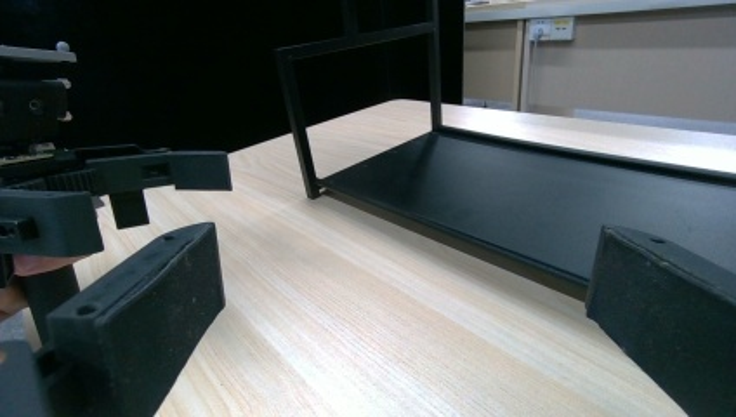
Camera distance of the shelf seen at 538,200 (mm)? Just the number. 351
Depth to pixel 506,164, please. Report lengths in mm. Just the number. 429
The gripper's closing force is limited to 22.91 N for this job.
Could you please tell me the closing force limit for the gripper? 22.91 N
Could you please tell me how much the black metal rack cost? I'm sorry, but the photo can't show what the rack cost.
Is the separation between pixel 174,141 and the camera under 2000 mm? Yes or no? Yes
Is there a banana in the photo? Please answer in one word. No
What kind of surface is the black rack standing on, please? It is standing on a table with a light wood-grain top.
